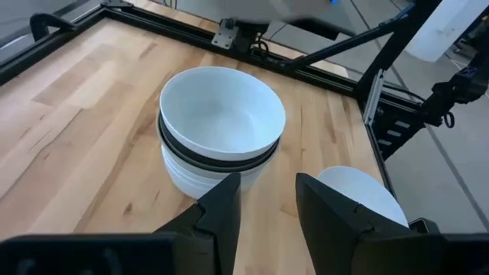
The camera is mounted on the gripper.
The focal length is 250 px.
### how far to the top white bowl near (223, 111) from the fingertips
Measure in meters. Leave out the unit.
0.276

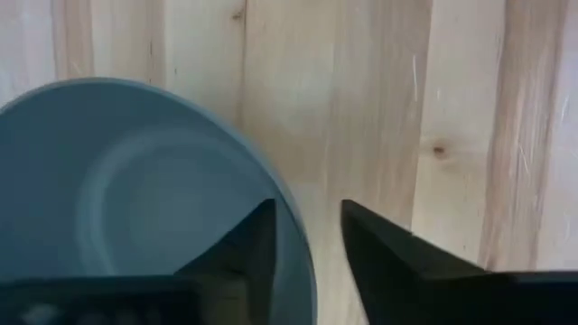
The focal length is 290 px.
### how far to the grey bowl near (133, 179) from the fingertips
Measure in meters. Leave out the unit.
0.105

